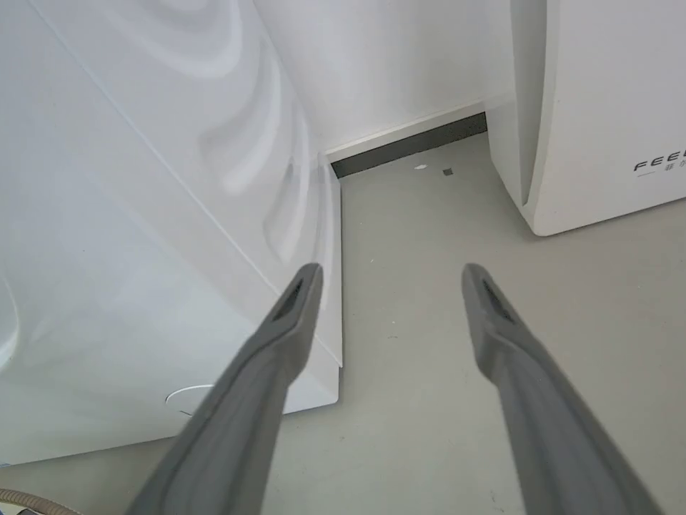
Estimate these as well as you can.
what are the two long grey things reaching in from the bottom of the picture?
gripper fingers
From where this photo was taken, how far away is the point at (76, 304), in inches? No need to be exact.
11 in
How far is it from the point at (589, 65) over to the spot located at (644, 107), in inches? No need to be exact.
4 in
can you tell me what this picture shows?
two grey gripper fingers reach over a plain grey floor, with large white objects on the left and at the upper right.
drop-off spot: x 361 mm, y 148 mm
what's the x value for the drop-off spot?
361 mm
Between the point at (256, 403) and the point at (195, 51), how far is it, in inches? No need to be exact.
14 in
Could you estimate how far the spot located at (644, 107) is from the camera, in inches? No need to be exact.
12 in
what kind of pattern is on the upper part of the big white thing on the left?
raised, wavy curved shapes
